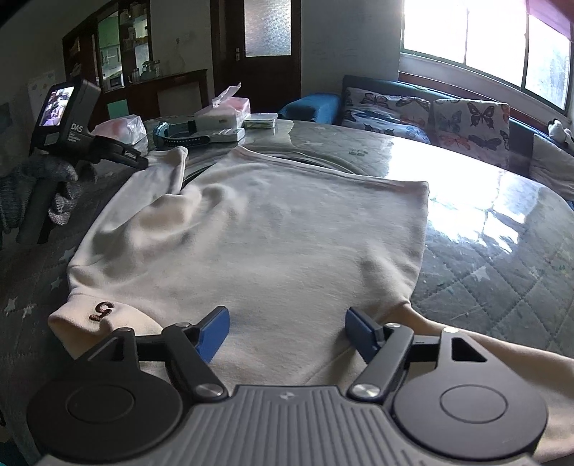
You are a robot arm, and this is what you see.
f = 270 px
**Question:** How far is it from the cream sweatshirt located at (x=265, y=233) over to point (x=76, y=336) in inches? Leave out the unit.
**Answer:** 7.2

**Question:** Work out how far the cream sweatshirt located at (x=265, y=233) is from the camera's viewpoint. Measure in inches. Leave out the unit.
**Answer:** 9.6

**Question:** How far away from the viewer does point (x=76, y=336) sit in inches? Leave out the unit.
**Answer:** 5.1

